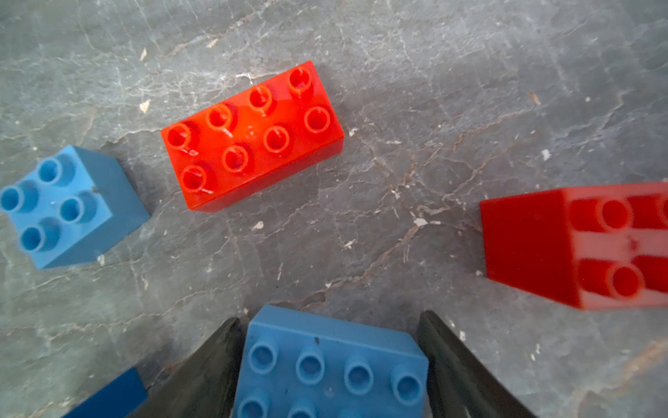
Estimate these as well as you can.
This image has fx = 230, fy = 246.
Figure out the distance from the fingertips to the light-blue lego brick at <323, 368>. Report lengths in meters. Digits only. 0.019
